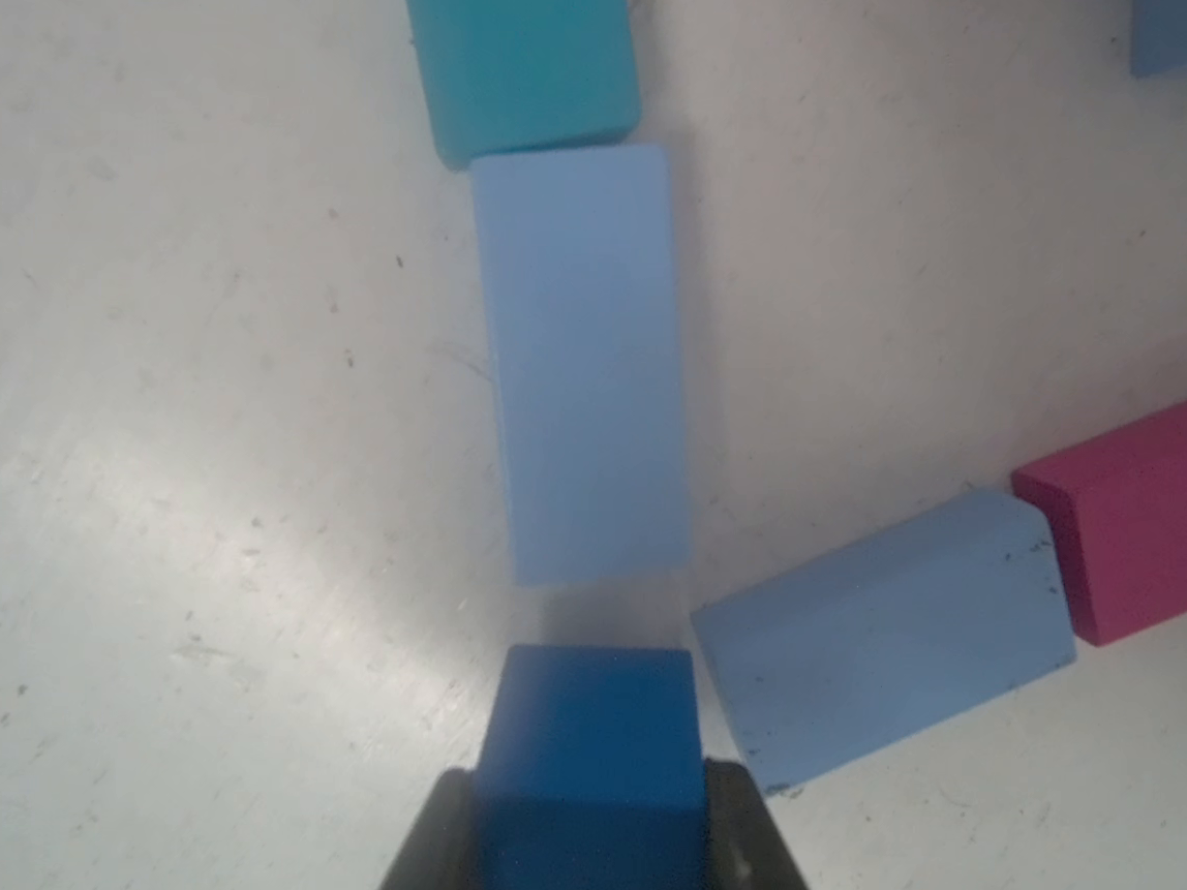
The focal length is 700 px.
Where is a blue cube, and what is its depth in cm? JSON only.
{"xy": [592, 812], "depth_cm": 8.2}
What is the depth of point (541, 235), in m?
0.096
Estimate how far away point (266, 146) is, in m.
0.102
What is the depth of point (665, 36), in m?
0.105
